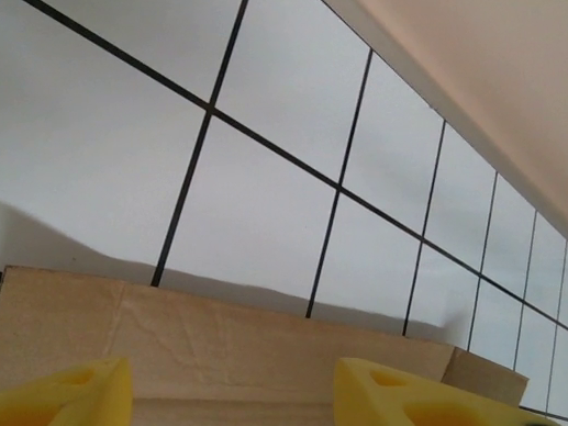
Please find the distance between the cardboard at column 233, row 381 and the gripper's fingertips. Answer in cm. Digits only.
13.1
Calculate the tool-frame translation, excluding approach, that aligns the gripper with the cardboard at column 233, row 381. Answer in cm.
0.2 to the right, 9.6 down
